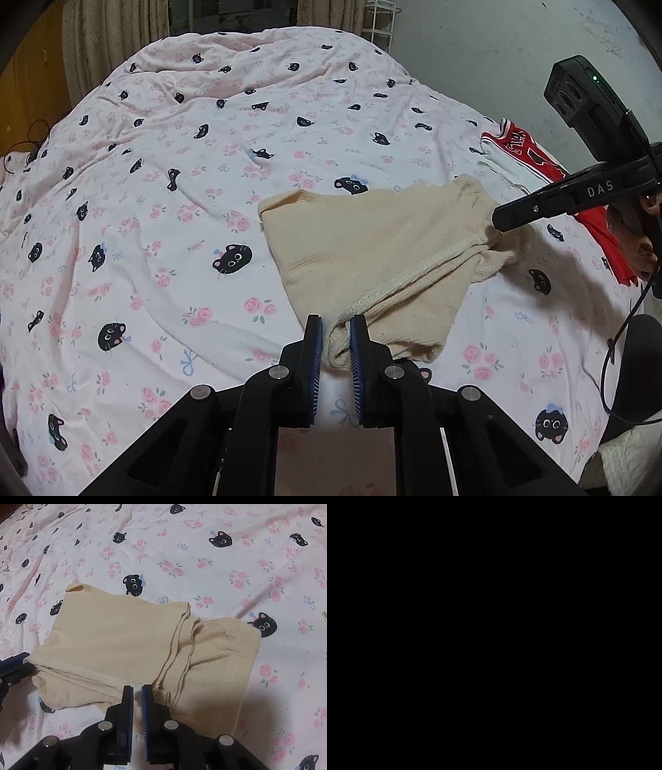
pixel x=212, y=713 distance from lens:
124 millimeters
pixel x=49, y=602 distance from lens:
265 millimeters
pixel x=245, y=617 distance from lens:
164 millimeters
pixel x=268, y=585 distance from lens:
157 millimeters
pixel x=157, y=587 distance from lens:
201 millimeters
pixel x=261, y=617 distance from lens:
160 millimeters
straight-line distance pixel x=212, y=713 to pixel x=49, y=602:
301 millimeters
